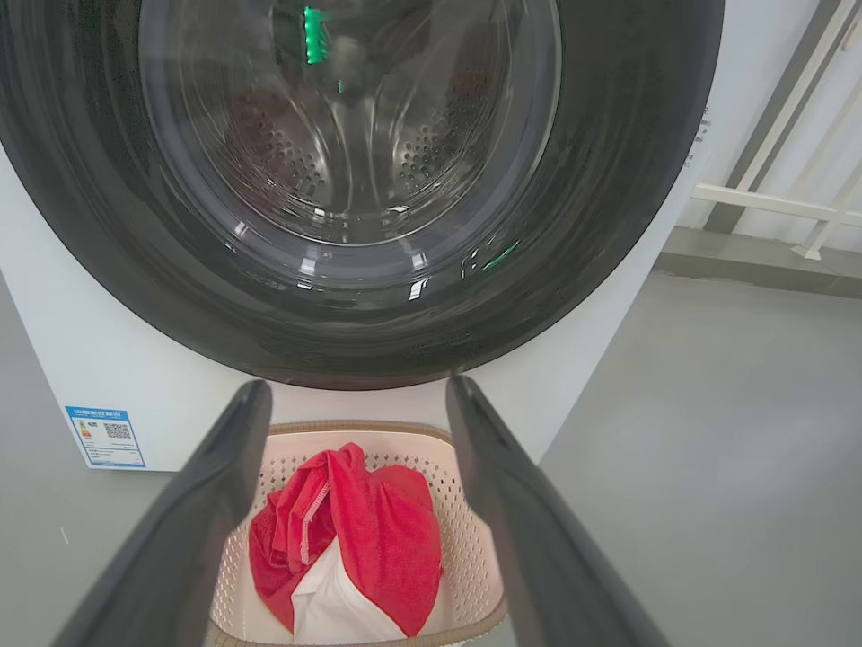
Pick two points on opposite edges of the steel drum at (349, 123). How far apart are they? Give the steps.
Real size ≈ 25.5 cm
Edge pixels: (192, 123), (502, 123)
Apparent size = 502 - 192 = 310 px
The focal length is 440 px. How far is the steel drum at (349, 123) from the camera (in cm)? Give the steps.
Depth = focal length × real size / apparent size = 440 × 25.5 / 310 = 36.2 cm
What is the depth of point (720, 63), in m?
0.319
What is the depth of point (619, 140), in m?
0.321
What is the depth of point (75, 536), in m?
0.527
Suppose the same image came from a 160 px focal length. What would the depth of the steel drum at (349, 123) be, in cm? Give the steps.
Depth = focal length × real size / apparent size = 160 × 25.5 / 310 = 13.2 cm
